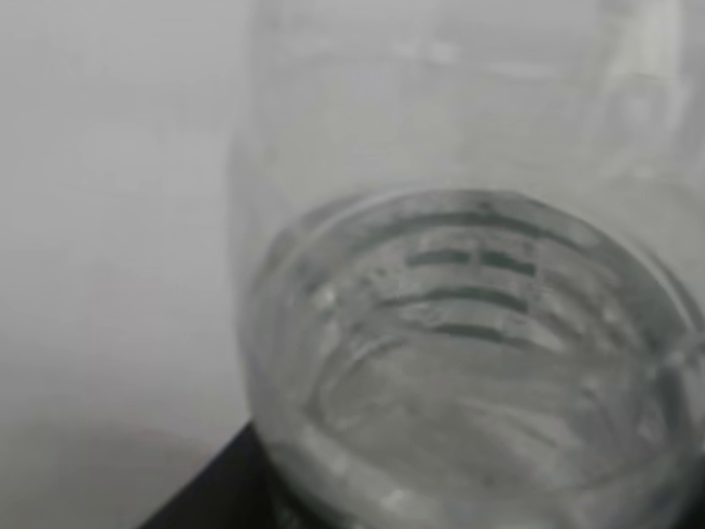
Advance the TCP 50 cm along its approach direction: would it remain short of the bottle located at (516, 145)? no
Compared with the jaws, is the bottle on the left or the right? Reply in plain English. Right!
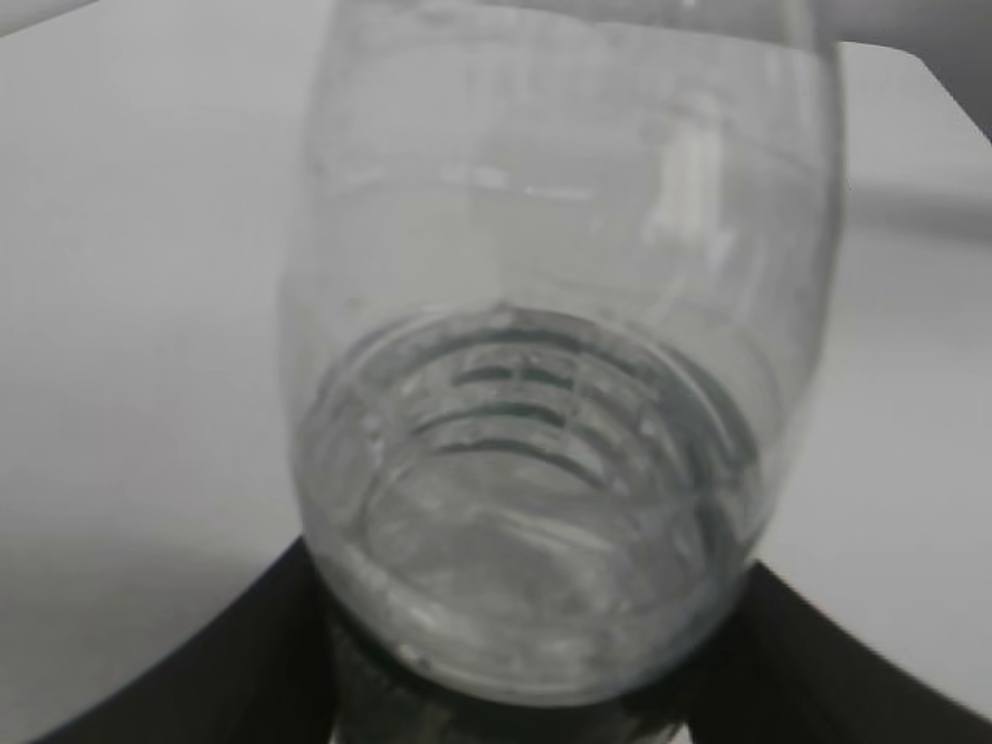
Advance the TCP 10 cm along its approach direction: would it remain short of the bottle located at (555, 287)? yes
Compared with the jaws, is the bottle located at (555, 287) on the left or the right? Reply in plain English. Right!
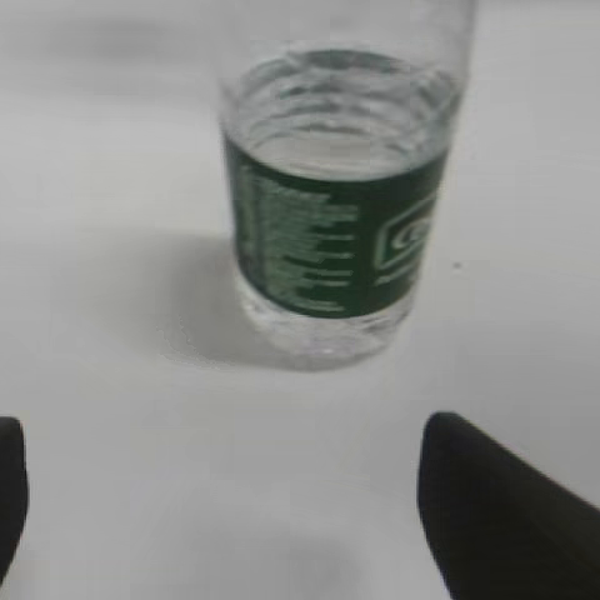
Advance the TCP 9 cm along its approach direction: would it remain short of the bottle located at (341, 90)? no
Compared with the jaws, is the bottle on the left or the right? Reply in plain English. Right!
